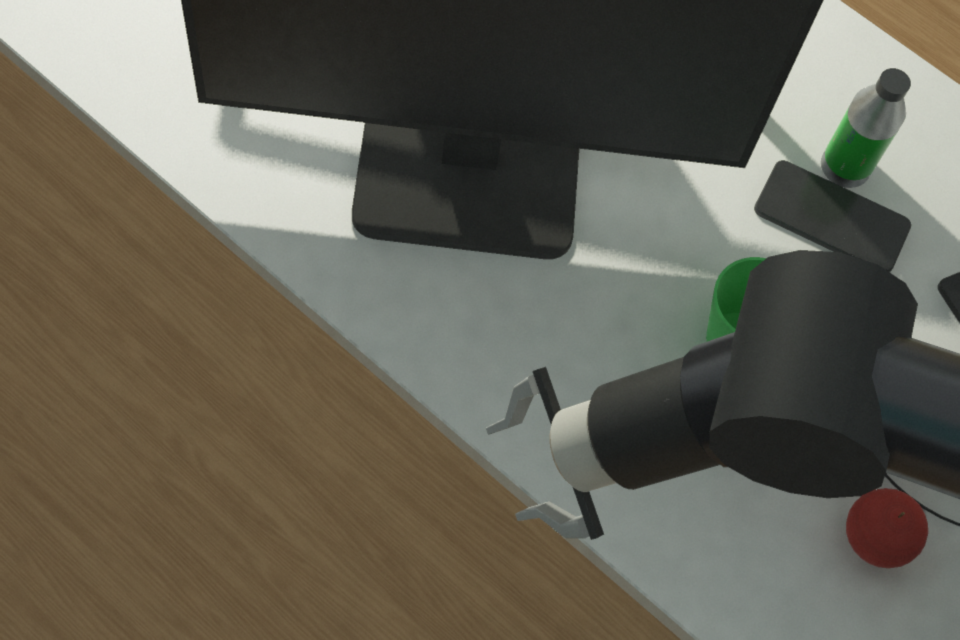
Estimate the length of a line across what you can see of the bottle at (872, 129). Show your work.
Actual span ≈ 5.1 cm
Endpoints: (845, 114), (891, 140)
Span in the image = √((891 - 845)² + (140 - 114)²) = 53 px
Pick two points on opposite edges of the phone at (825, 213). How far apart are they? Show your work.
Actual span ≈ 15.0 cm
Endpoints: (765, 185), (901, 249)
Span in the image = √((901 - 765)² + (249 - 185)²) = 150 px
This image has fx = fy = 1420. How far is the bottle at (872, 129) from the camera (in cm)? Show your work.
Distance = focal length · actual span / span in the image = 1420 · 5.1 / 53 = 136.6 cm
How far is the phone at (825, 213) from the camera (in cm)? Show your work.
Distance = focal length · actual span / span in the image = 1420 · 15.0 / 150 = 142.0 cm
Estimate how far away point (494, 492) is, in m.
2.074
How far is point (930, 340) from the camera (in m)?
1.392
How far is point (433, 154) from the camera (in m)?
1.428
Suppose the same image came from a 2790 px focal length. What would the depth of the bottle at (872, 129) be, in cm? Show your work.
Distance = focal length · actual span / span in the image = 2790 · 5.1 / 53 = 268.5 cm
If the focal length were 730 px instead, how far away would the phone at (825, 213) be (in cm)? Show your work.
Distance = focal length · actual span / span in the image = 730 · 15.0 / 150 = 73.0 cm
